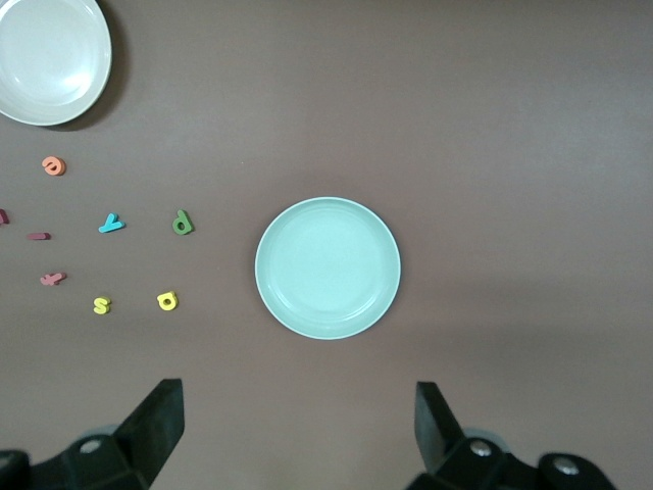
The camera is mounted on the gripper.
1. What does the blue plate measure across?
About 198 millimetres.
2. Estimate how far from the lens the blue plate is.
About 559 millimetres.
